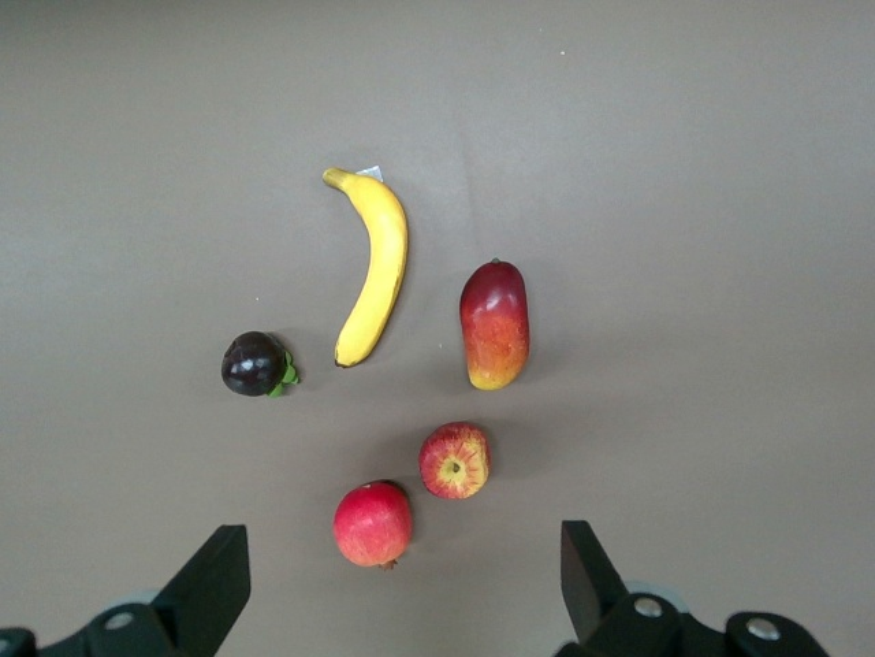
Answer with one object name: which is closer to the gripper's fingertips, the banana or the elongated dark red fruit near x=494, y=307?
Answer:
The elongated dark red fruit
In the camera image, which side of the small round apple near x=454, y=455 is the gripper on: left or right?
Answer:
Left
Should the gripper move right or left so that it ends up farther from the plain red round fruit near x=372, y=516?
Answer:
Right
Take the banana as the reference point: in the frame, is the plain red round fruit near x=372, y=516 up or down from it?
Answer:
Down
